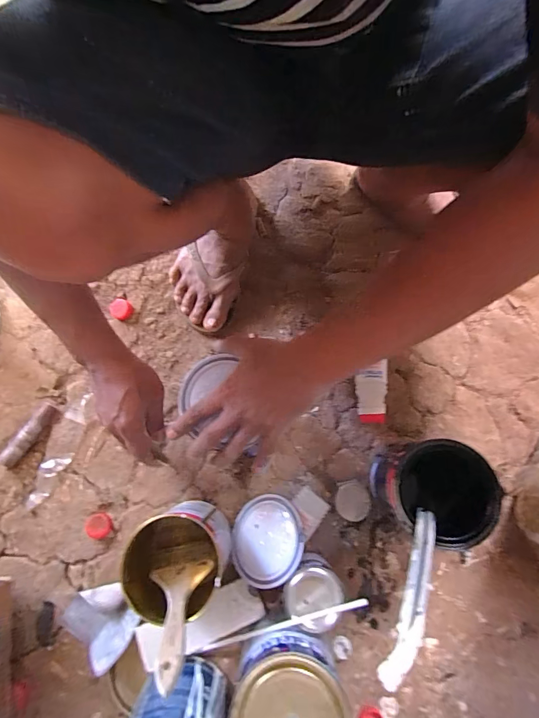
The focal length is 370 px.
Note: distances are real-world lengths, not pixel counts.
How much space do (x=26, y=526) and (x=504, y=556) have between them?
635mm

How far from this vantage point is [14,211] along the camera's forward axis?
7.91 inches

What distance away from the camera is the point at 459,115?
11.87 inches

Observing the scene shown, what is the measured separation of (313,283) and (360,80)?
0.884 ft

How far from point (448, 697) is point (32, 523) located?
570 mm

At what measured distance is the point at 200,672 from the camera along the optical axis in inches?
16.88

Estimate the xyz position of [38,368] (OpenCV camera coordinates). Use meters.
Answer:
(-0.354, 0.014, 0.574)

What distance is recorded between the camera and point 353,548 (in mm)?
493

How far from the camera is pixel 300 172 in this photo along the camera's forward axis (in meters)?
0.636

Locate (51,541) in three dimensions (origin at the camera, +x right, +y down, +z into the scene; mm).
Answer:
(-294, 246, 504)

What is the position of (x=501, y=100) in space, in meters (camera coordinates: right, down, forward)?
(0.166, -0.185, 0.267)

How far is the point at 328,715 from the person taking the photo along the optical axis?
33.5 centimetres

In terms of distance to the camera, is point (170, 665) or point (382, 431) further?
point (382, 431)

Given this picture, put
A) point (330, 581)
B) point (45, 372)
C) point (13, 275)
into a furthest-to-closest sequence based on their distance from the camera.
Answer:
1. point (45, 372)
2. point (330, 581)
3. point (13, 275)

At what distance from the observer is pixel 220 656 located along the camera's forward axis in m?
0.464

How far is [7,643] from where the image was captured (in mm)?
448

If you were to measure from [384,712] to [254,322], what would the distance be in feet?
1.712

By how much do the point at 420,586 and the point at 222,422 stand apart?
0.762 ft

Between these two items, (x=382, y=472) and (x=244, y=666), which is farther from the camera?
(x=382, y=472)

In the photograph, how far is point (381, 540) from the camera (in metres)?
0.493

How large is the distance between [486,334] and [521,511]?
0.245 metres

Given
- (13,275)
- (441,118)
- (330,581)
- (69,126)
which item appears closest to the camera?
(69,126)

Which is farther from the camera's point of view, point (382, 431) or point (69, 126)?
point (382, 431)
